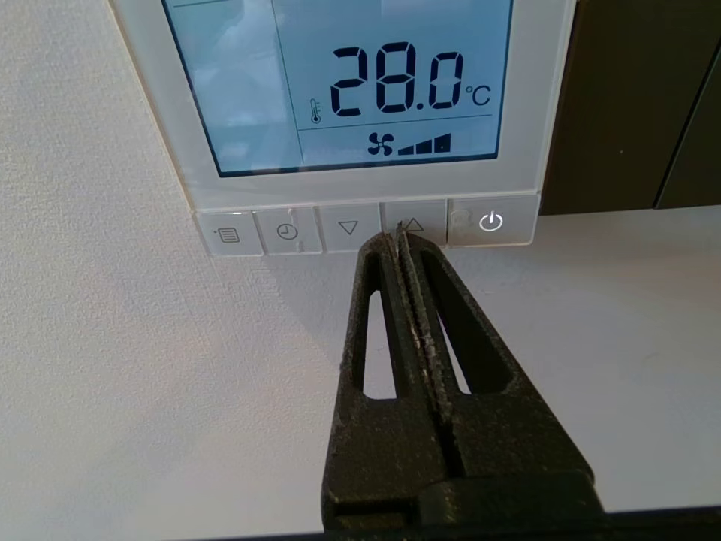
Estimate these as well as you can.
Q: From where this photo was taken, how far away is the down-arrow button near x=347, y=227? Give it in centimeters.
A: 12 cm
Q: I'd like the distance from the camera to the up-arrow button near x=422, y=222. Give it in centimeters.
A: 12 cm
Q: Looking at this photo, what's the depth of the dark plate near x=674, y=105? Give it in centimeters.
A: 10 cm
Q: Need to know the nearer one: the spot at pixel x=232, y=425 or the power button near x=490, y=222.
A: The power button near x=490, y=222
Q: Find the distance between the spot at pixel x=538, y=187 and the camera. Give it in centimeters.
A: 11 cm
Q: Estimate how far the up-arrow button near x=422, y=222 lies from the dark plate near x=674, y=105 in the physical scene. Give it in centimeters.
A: 6 cm
